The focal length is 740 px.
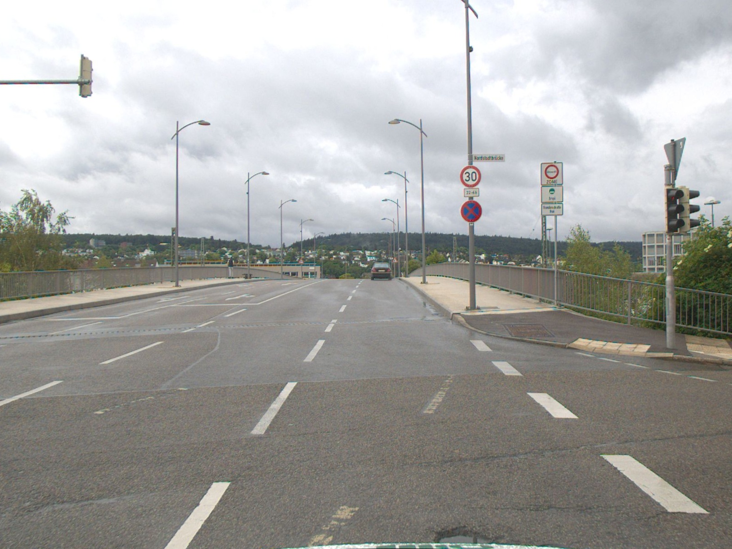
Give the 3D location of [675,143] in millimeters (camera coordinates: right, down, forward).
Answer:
(6121, -2475, 14355)

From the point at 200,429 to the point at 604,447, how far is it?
373cm

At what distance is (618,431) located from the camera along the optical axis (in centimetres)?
706

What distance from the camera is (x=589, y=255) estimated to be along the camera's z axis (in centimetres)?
3797

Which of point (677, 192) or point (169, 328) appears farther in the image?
point (169, 328)

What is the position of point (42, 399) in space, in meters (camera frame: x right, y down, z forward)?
(-3.76, 1.38, 8.76)

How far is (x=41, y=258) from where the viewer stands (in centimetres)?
4618

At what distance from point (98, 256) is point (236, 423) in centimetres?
5792

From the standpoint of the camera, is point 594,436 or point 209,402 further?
point 209,402

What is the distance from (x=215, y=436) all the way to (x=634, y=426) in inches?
162

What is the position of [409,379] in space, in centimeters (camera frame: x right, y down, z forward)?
(61, 138, 1024)

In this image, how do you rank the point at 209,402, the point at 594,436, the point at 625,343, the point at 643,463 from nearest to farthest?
1. the point at 643,463
2. the point at 594,436
3. the point at 209,402
4. the point at 625,343

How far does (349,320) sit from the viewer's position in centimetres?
1934

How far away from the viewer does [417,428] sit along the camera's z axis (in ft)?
23.6

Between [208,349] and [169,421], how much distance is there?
238 inches

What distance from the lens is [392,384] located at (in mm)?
9876

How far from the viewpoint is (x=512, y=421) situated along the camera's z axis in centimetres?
750

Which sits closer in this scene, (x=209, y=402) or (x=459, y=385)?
(x=209, y=402)

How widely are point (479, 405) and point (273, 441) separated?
272cm

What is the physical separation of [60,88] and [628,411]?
14.7 m

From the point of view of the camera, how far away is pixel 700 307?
1689 centimetres

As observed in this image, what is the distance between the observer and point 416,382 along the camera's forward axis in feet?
32.3

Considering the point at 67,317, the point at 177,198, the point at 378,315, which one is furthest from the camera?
the point at 177,198
